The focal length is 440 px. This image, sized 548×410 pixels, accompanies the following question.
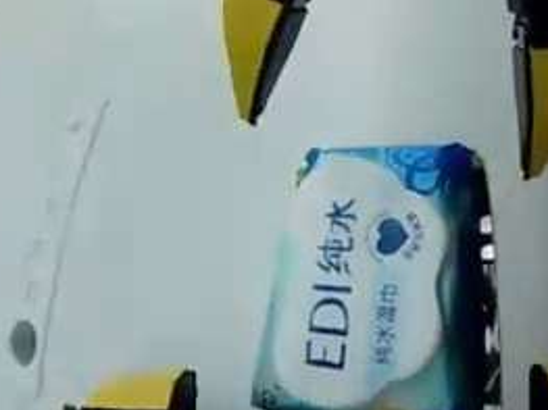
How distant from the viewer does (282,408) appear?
0.18 m

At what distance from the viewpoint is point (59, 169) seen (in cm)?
39.6

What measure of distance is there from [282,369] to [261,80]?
11.9cm

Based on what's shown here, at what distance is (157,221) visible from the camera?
1.051 ft

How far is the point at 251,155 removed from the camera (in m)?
0.31

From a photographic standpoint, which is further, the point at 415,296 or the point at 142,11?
the point at 142,11

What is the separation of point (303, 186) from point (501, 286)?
120mm

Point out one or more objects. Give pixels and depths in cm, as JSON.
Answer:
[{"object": "blue-and-white wet wipes pack", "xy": [374, 290], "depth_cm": 17.4}, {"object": "round white table", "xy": [84, 115], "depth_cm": 41.7}]

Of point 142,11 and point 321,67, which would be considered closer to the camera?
point 321,67

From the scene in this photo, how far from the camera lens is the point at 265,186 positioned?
0.972 feet

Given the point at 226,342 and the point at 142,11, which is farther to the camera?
the point at 142,11

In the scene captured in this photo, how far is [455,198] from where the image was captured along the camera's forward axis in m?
0.19

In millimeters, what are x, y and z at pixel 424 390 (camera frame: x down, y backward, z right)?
(75, -158, 57)

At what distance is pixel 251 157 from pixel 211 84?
0.296ft

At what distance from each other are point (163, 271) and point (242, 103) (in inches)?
7.27

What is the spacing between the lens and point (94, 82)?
43.5 centimetres

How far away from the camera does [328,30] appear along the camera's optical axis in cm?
33.8

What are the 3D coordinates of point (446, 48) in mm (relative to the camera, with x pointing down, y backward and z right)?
(-113, -288, 122)
